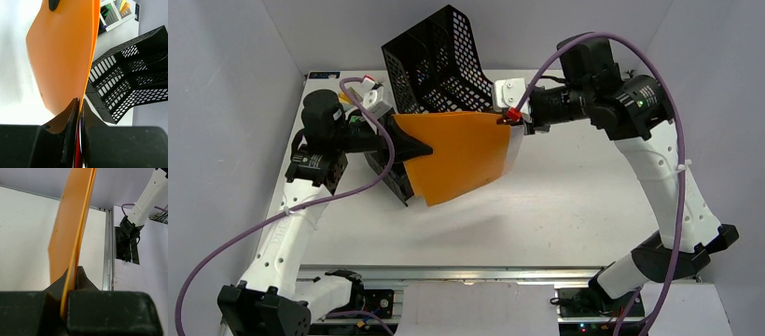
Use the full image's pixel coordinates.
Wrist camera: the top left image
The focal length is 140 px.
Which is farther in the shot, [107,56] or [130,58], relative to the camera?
[130,58]

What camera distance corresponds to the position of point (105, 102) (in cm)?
63.8

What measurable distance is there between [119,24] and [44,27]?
410 mm

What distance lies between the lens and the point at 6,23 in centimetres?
46.9

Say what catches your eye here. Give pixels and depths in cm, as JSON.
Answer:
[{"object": "orange sheet", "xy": [64, 52], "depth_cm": 17.9}]

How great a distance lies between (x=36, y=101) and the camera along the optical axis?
0.499 metres

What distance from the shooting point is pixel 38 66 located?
28.9 centimetres

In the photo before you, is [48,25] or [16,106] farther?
[16,106]

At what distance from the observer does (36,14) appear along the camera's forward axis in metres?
0.521

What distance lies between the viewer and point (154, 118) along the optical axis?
0.644 m

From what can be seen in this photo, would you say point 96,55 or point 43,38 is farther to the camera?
point 96,55

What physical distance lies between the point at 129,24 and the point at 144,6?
0.155 metres

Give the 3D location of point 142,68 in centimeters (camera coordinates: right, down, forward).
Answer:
(26.7, -7.2, 62.0)

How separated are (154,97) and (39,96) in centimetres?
46.3

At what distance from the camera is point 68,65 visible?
0.568ft

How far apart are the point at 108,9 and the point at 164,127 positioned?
0.558m

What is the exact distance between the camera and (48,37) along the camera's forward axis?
0.222 meters

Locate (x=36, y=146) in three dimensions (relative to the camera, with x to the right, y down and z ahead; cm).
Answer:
(-1.1, 1.5, 3.1)
